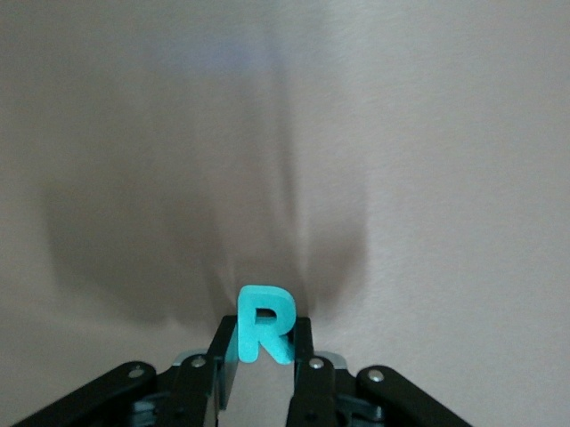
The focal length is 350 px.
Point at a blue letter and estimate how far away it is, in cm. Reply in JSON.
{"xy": [256, 329], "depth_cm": 14.4}
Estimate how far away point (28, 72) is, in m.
0.134
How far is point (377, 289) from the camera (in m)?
0.155
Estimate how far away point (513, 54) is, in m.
0.137
